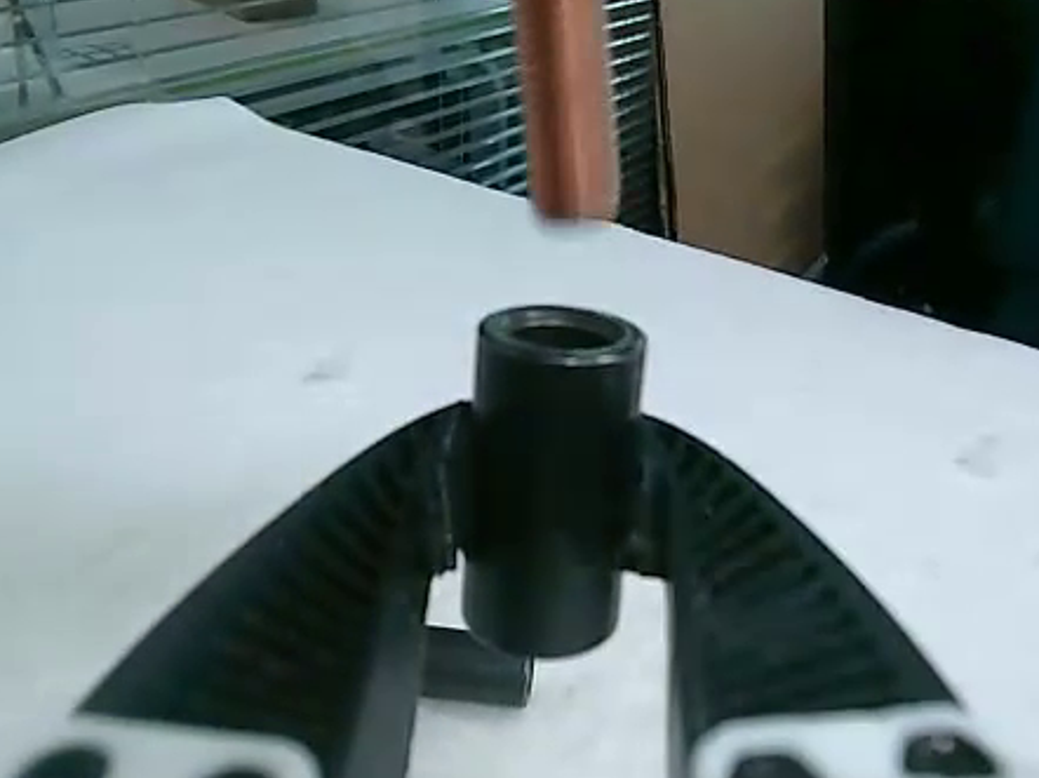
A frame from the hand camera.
The estimated length of the black sleeve is 4.1 centimetres.
To fit around the black sleeve, the fingers should spread 2.1 centimetres.
The range from the camera to the black sleeve is 11.8 centimetres.
